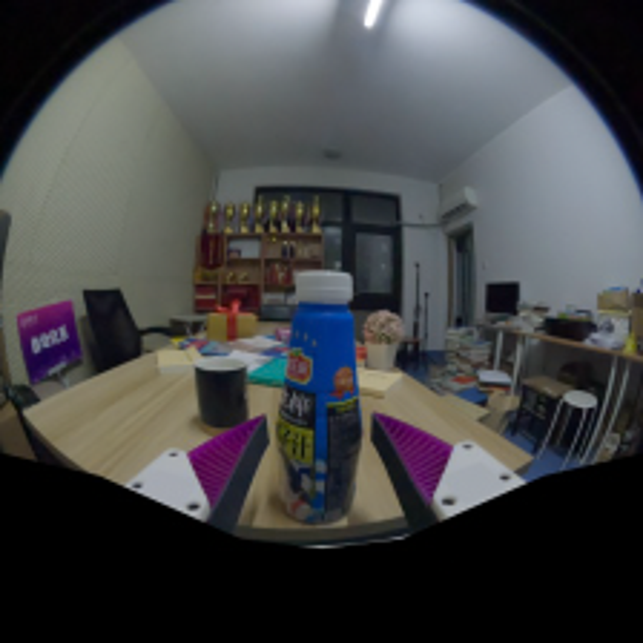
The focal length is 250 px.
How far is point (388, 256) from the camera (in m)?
3.808
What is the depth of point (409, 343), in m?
3.556
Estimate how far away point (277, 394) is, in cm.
50.0
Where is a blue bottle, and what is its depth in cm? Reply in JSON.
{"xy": [320, 403], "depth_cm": 15.2}
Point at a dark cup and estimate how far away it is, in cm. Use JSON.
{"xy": [222, 388], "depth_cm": 30.6}
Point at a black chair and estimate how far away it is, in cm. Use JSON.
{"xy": [116, 322], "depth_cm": 130.7}
